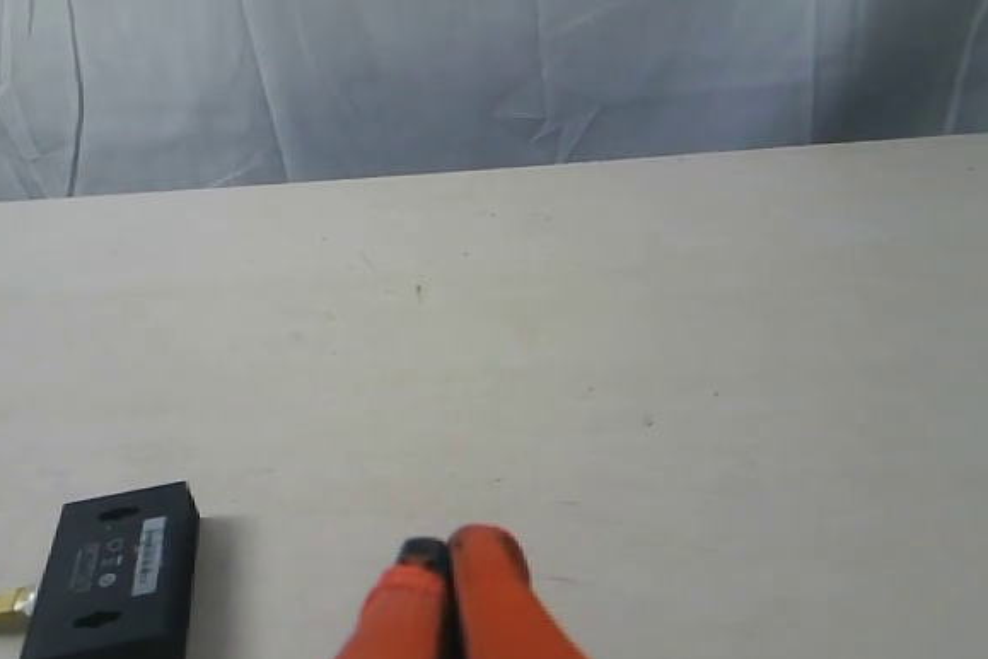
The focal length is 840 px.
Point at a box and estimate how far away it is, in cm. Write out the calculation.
Pixel: (115, 589)
Edges: (39, 584), (192, 600)
Size in pixels = sqrt((192 - 39)^2 + (600 - 584)^2) = 154 px
Actual size ≈ 5.9 cm
Distance from the camera = focal length * actual size / size in pixels = 840 * 5.9 / 154 = 32.2 cm
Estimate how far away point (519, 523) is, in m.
0.363
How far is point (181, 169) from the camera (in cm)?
84.6
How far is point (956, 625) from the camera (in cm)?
30.0
